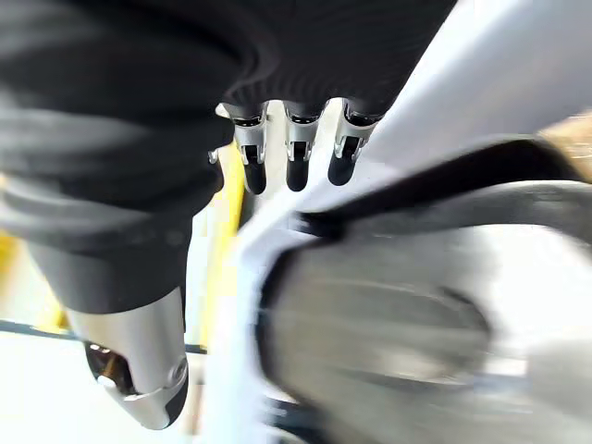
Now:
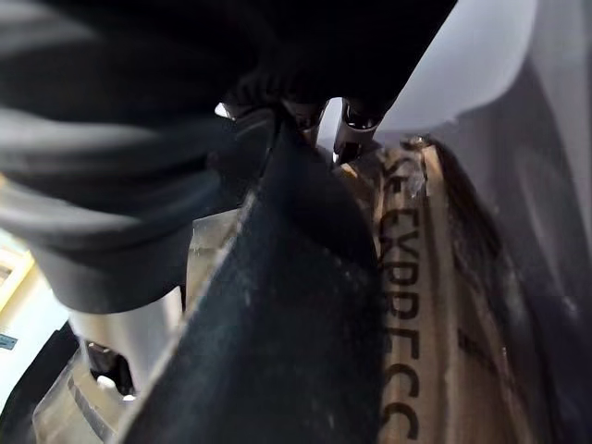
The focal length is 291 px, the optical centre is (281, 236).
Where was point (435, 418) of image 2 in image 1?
out of view
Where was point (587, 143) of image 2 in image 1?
out of view
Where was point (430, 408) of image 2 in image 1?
out of view
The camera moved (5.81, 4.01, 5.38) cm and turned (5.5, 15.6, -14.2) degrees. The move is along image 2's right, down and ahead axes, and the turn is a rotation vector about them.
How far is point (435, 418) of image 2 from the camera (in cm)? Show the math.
Match in image 1: out of view, so can't triangulate
Depth ≈ 6.4 cm
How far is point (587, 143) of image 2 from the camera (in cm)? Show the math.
Match in image 1: out of view, so can't triangulate
Depth ≈ 10.2 cm
